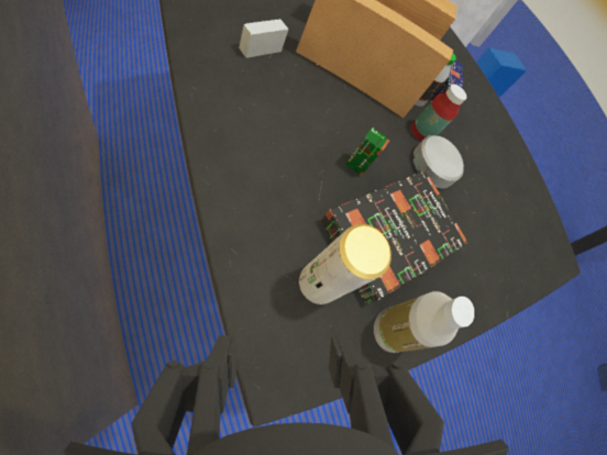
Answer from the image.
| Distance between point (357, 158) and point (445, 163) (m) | 0.156 m |
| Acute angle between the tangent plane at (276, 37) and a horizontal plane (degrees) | 90° |
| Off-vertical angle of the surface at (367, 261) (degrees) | 90° |
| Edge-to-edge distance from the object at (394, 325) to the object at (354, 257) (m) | 0.061 m |
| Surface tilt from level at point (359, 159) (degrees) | 90° |
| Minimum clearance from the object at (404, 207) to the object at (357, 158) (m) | 0.036 m |
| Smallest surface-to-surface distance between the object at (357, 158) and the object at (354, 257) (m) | 0.149 m |
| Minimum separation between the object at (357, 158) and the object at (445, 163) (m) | 0.087 m |
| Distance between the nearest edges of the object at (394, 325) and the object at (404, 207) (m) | 0.017 m |
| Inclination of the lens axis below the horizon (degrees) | 62° |
